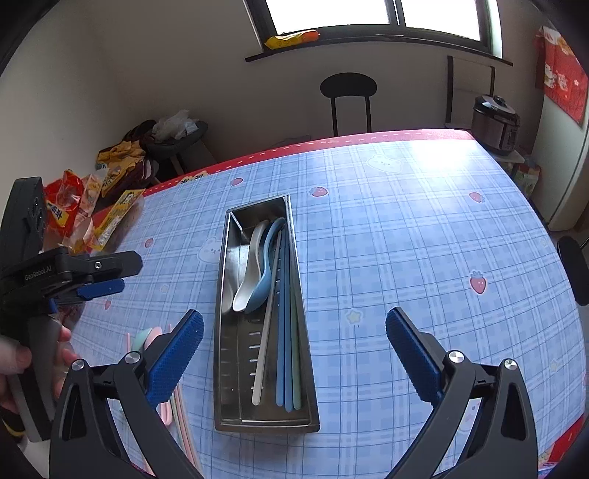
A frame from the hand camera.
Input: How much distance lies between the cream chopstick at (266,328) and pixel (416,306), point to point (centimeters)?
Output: about 16.8 centimeters
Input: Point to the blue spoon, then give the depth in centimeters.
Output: (266,273), 25.9 centimeters
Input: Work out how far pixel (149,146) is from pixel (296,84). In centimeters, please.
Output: about 77.5 centimeters
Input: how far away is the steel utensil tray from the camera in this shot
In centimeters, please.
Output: about 18.6 centimeters
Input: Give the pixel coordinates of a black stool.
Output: (348,84)
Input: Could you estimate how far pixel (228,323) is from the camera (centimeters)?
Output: about 23.3 centimeters
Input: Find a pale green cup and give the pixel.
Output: I can't answer that: there isn't a pale green cup in the photo.
